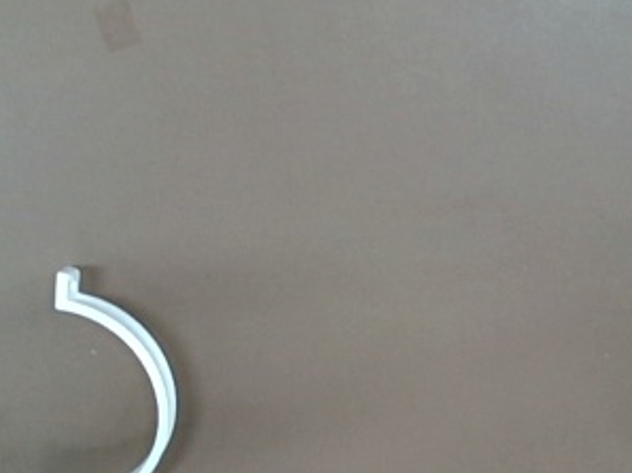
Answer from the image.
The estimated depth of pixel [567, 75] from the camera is 54 centimeters.
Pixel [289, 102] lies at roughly 55 centimeters from the camera.
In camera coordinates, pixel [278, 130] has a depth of 55 centimeters.
